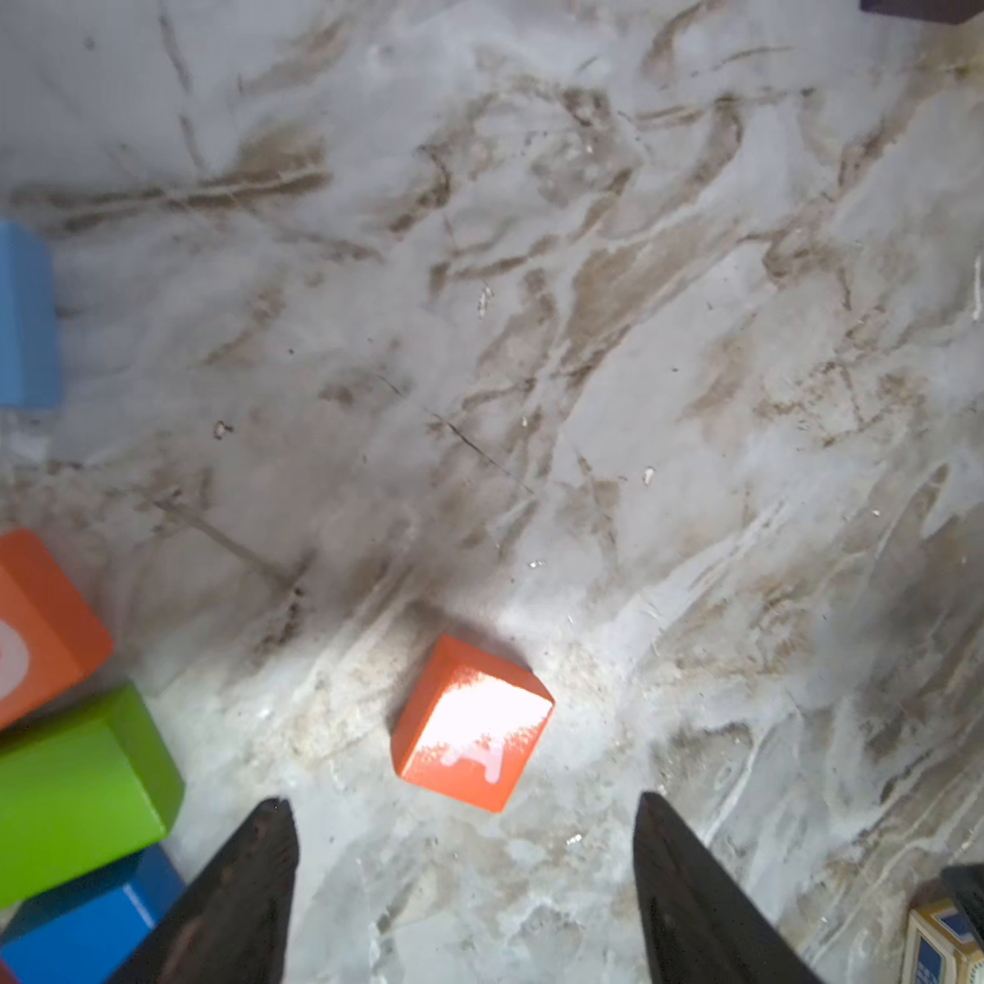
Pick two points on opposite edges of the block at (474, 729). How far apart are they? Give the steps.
Physical size ≈ 3.2 cm
Edges: (409, 698), (531, 756)
Size in the image = √((531 − 409)² + (756 − 698)²) = 135 px
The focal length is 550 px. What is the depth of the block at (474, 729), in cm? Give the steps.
Distance from the camera = focal length × physical size / size in the image = 550 × 3.2 / 135 = 13.0 cm
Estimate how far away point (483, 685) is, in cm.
12.9
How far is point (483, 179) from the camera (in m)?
0.12
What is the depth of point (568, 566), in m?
0.14
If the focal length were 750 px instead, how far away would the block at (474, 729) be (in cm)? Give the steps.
Distance from the camera = focal length × physical size / size in the image = 750 × 3.2 / 135 = 17.8 cm
